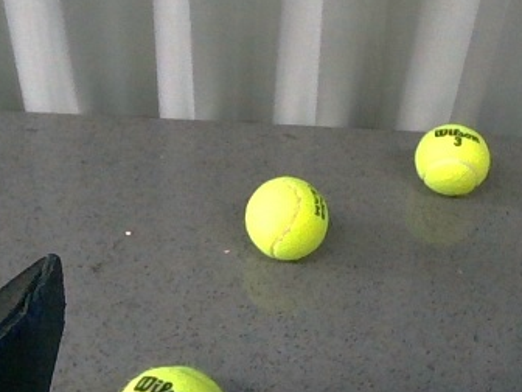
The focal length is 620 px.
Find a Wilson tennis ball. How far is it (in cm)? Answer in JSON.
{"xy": [451, 154], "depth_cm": 57.4}
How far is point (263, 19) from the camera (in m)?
0.663
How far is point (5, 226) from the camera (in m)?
0.530
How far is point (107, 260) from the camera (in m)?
0.499
